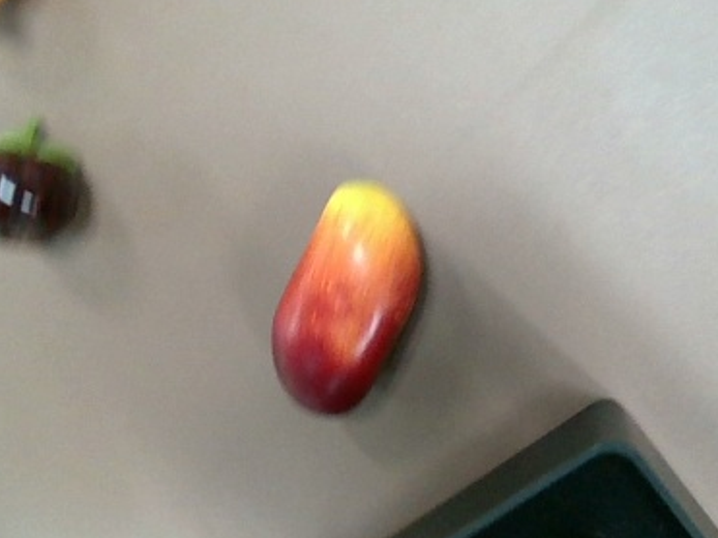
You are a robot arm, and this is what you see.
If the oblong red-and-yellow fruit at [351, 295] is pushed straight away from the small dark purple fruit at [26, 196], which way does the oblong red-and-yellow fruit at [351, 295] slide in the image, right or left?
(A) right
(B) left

(A) right

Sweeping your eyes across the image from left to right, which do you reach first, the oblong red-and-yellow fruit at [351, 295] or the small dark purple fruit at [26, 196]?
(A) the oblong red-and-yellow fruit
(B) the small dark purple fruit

(B) the small dark purple fruit

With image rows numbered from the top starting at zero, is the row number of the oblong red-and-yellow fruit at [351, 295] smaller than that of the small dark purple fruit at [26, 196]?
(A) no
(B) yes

(A) no

